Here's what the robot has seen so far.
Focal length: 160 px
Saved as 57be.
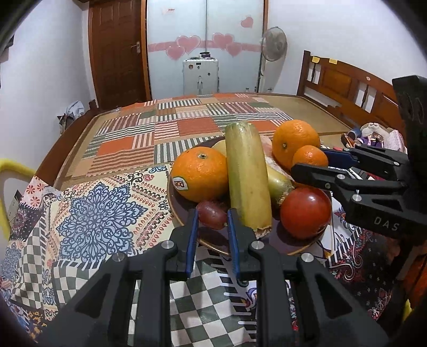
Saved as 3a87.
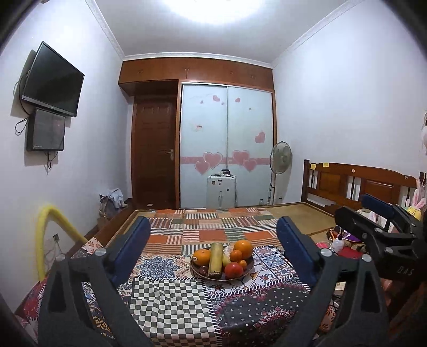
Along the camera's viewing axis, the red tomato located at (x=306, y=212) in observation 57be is 11.2 cm out.
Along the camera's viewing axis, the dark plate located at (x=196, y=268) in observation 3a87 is 41.7 cm out.
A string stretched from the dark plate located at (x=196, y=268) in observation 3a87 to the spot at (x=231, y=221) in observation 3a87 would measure 91.6 cm.
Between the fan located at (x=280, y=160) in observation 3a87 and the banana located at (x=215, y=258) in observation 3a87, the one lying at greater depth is the fan.
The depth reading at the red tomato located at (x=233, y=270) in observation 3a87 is 36.9 cm.
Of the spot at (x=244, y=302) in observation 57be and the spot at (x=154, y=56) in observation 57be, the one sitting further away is the spot at (x=154, y=56) in observation 57be.
